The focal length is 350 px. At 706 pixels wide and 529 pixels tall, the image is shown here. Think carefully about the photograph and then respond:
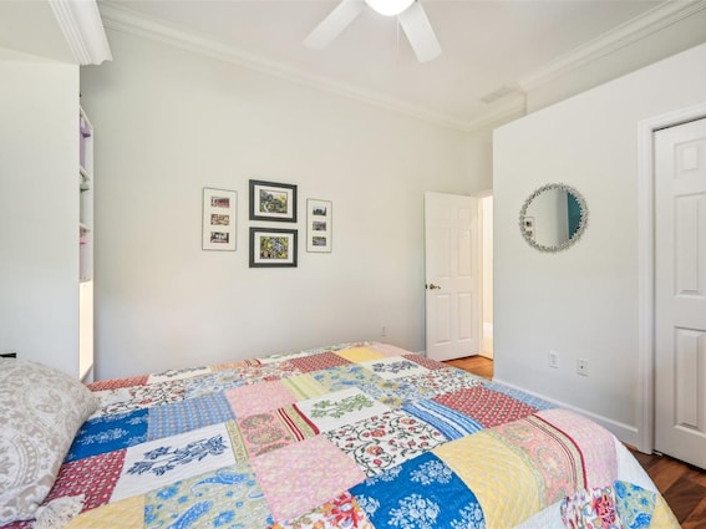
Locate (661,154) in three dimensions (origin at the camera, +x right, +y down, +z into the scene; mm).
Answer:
(1822, -646, 1963)

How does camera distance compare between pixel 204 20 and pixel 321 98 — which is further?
pixel 321 98

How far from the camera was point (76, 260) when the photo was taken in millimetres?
1805

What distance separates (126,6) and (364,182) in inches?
83.9

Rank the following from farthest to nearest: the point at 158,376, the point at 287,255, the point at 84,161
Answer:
the point at 287,255
the point at 84,161
the point at 158,376

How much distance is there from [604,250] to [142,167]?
10.6 ft

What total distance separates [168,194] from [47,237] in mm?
960

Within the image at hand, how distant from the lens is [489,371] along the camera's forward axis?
11.7 feet

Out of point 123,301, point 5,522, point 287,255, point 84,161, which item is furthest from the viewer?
point 287,255

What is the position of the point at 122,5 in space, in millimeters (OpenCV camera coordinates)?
(-1505, -1701, 2380)

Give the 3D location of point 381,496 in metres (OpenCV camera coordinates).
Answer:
(0.07, 0.52, 0.79)

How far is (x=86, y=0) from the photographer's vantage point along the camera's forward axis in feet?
5.28

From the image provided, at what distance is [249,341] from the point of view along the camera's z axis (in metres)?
2.92

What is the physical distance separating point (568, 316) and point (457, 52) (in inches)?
87.1

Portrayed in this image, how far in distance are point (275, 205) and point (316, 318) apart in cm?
106

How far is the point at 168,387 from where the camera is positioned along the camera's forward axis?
152cm

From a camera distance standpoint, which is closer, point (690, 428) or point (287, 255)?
point (690, 428)

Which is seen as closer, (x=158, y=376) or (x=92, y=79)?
(x=158, y=376)

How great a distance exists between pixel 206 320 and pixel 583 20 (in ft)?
11.5

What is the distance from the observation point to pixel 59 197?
1779 millimetres

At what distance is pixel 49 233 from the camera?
1761 millimetres

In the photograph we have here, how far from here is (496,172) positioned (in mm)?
2960

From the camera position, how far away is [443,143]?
3.98m
